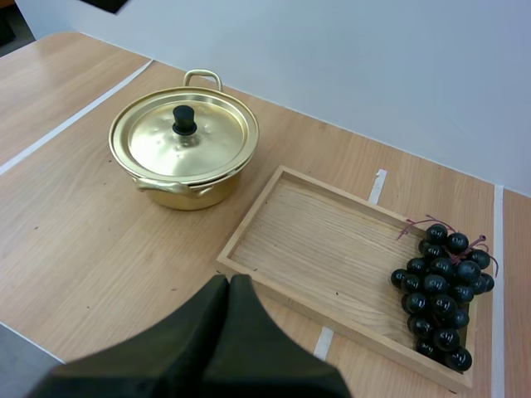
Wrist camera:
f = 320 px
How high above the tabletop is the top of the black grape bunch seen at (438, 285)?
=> 2.7 in
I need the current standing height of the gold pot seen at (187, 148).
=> 4.0 in
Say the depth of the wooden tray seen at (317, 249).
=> 14.7 in
